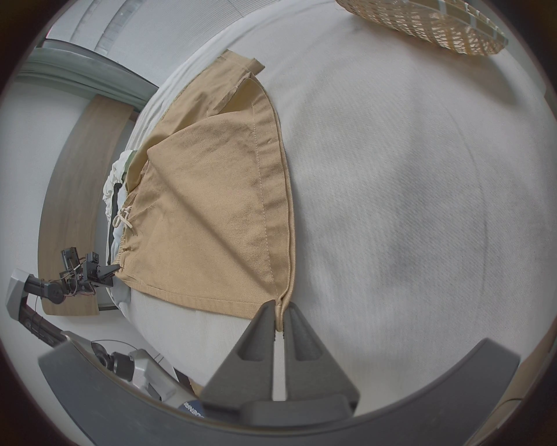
How far from the camera would you say pixel <262, 116> is, in meters? Roughly is fine.
Answer: 0.12
How far from the camera would you say pixel <237, 91> is, in meters? Roughly is fine.
Answer: 0.14
How far from the camera would you say pixel <383, 182> is, in meters? Roughly is fine.
Answer: 0.08
How far from the camera would you say pixel <142, 201> is, in meters? Roughly is fine.
Answer: 0.20
How far from the camera would you say pixel <145, 227> is, in meters? Roughly is fine.
Answer: 0.19
How far from the camera would you say pixel <221, 329> is, in meters? Roughly is fine.
Answer: 0.13
Could you estimate how far pixel <274, 220> is from the camera, in meters? Roughly is fine.
Answer: 0.10
What's the straight distance from pixel <274, 220> over to pixel <221, 329>, in meters? Roughly is fine.
Answer: 0.12
